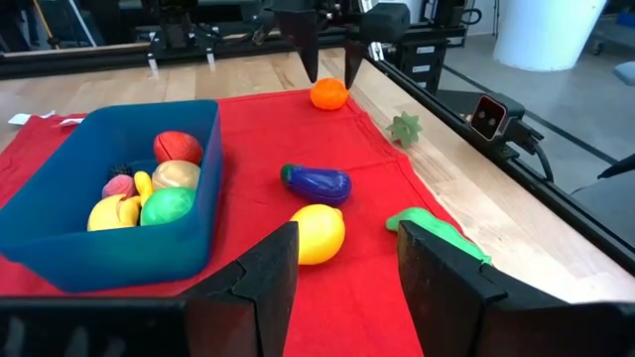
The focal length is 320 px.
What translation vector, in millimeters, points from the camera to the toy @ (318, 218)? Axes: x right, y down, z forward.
(-1, 27, 237)
